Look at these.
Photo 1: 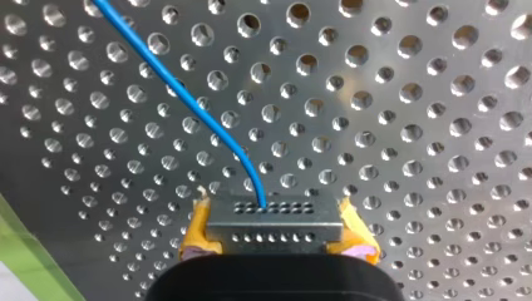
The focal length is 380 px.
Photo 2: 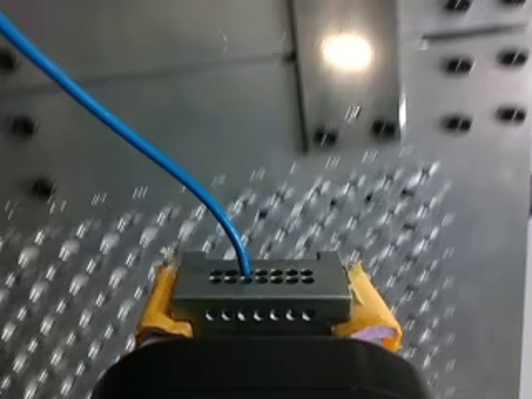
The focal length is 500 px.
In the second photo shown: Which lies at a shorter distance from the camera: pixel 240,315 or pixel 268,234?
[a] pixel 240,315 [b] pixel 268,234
[a] pixel 240,315
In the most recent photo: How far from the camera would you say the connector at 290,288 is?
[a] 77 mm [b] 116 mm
[b] 116 mm
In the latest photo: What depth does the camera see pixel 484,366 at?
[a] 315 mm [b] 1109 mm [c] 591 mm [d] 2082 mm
[a] 315 mm
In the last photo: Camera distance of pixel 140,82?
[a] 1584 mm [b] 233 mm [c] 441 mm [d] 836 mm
[b] 233 mm
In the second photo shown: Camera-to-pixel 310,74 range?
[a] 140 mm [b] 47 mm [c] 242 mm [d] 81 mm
[c] 242 mm
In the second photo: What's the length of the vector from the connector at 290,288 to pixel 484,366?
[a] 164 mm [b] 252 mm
[b] 252 mm
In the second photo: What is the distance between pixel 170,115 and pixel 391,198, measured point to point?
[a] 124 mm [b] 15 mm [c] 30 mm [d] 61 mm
[a] 124 mm
